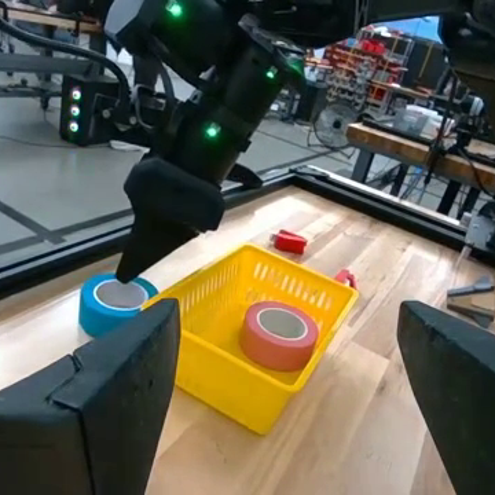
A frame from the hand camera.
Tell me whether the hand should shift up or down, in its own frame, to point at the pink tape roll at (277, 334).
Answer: down
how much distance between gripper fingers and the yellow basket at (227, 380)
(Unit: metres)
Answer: 0.173
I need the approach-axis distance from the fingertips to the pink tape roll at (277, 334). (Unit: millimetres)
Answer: 218
